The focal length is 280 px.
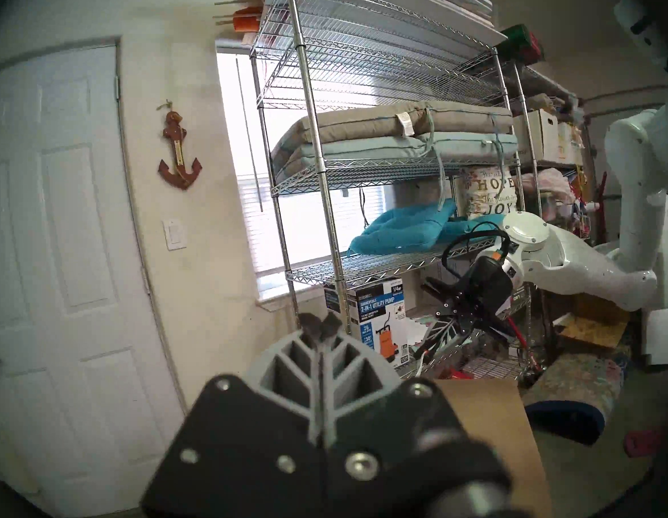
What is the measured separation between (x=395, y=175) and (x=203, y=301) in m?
1.093

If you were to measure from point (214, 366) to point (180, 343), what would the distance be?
18.0 centimetres

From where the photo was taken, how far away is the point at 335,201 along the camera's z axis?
1.510 meters

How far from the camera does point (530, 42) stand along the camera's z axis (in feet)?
4.185

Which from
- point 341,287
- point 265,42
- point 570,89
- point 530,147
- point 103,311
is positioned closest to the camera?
point 341,287

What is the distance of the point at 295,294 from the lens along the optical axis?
1322 millimetres

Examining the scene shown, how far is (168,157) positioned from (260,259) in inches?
22.90

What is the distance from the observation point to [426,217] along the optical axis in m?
1.275

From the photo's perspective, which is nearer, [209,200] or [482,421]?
[482,421]

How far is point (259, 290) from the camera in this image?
1281 mm

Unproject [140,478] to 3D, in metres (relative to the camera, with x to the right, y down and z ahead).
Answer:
(-0.888, 1.019, 1.003)

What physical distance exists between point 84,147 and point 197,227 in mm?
541

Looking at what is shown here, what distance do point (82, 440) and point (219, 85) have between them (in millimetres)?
1647

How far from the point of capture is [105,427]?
0.939 m

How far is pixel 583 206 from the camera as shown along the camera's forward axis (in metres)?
1.693

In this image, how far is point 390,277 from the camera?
95.5 centimetres

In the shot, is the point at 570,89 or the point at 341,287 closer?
the point at 341,287

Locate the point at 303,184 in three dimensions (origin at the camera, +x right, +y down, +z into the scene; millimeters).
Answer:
(-127, -319, 1172)

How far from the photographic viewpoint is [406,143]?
101.1 cm

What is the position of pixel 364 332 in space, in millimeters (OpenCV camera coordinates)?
(108, 254, 951)

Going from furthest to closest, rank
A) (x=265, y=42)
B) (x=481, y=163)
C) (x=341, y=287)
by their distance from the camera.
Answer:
(x=481, y=163) > (x=265, y=42) > (x=341, y=287)

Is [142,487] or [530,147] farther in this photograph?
[530,147]

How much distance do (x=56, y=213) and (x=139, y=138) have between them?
42.9 centimetres
